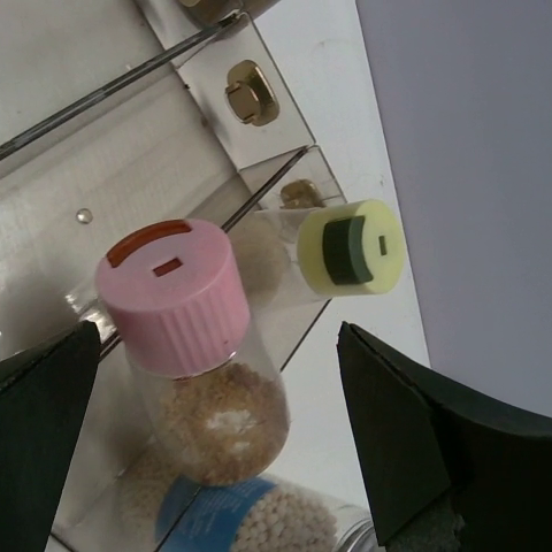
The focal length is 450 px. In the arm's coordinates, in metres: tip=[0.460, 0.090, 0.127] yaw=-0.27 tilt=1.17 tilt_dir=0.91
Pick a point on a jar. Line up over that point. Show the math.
Jar: pixel (170, 290)
Going straight down, the gripper lands at: (217, 332)
Gap right in the image ≈ -0.019 m
Gap up in the image ≈ 0.013 m
Image right, in the arm's axes = (cos(yaw), sin(yaw)) = (cos(-0.27), sin(-0.27)) = (0.964, -0.267)
Image up, in the arm's axes = (-sin(yaw), cos(yaw)) = (0.267, 0.964)
Move = gap right × image right + gap up × image up = -0.019 × (0.964, -0.267) + 0.013 × (0.267, 0.964) = (-0.015, 0.018) m
Target = tip + move = (0.460, 0.090) + (-0.015, 0.018) = (0.445, 0.108) m
Distance to move = √((-0.015)² + 0.018²) = 0.023 m
Lined up before the move (within 0.02 m)? 0.023 ≥ 0.02, so no
